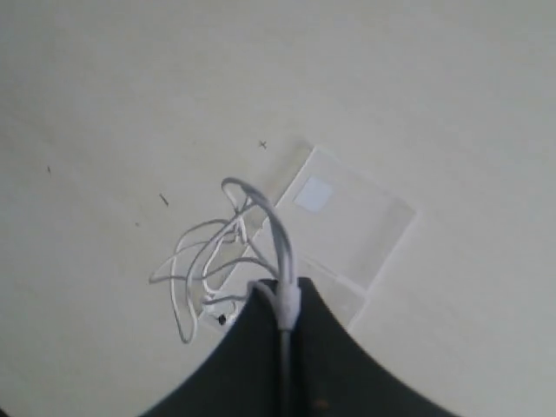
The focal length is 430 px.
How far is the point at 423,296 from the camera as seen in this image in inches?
14.52

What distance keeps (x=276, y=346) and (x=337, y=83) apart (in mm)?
372

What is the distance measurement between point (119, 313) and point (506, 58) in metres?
0.442

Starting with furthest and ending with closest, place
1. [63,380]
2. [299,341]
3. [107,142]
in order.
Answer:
[107,142] → [63,380] → [299,341]

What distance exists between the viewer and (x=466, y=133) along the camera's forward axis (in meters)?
0.412

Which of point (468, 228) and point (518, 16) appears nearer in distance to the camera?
point (468, 228)

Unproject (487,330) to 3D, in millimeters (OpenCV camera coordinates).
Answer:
(176, 116, 360)

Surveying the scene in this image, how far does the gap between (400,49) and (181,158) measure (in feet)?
0.809

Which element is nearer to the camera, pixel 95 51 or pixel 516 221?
pixel 516 221

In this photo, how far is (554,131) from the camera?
411 mm

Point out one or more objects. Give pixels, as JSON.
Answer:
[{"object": "wire", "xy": [278, 233]}]

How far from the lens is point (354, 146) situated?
0.410 meters

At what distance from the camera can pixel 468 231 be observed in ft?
1.260

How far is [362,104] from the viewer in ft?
1.386

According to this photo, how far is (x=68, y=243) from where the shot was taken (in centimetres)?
39.0

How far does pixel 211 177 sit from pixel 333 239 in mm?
127

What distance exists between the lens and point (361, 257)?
379 millimetres

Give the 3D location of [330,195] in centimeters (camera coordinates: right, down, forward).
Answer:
(5.0, 0.4, 39.6)
